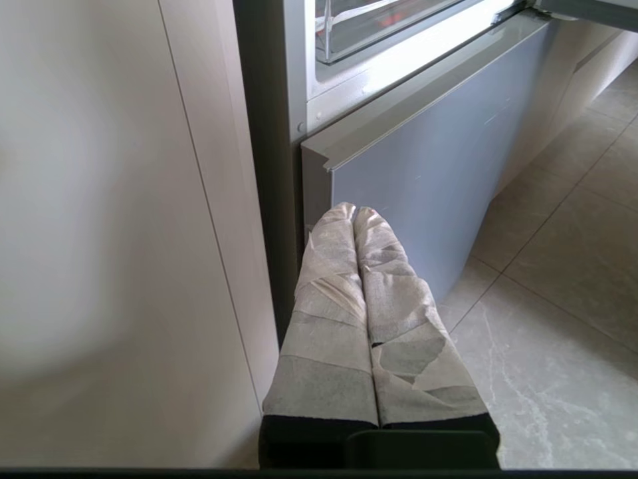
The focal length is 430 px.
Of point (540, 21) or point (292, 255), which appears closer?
point (292, 255)

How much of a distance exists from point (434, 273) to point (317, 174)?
2.020 ft

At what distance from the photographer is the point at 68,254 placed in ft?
1.18

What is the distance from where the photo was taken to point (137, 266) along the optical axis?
42.7 cm

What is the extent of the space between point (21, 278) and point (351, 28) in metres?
0.43

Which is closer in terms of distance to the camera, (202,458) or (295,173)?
(295,173)

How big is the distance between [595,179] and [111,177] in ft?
6.07

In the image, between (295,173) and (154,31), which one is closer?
(154,31)

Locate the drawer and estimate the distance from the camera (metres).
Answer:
(355,33), 0.518 metres

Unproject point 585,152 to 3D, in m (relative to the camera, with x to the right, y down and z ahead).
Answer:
(1.126, -0.369, 1.824)

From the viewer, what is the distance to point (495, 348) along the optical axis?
3.924 ft

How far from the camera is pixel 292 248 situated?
60.1 centimetres

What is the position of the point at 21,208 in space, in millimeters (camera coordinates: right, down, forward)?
(-216, -23, 311)

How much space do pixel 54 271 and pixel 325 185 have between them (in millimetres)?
268

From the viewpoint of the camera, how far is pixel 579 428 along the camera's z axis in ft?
3.42

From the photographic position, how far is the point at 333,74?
48.1 centimetres

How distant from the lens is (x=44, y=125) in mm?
293

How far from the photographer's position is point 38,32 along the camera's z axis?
0.26m
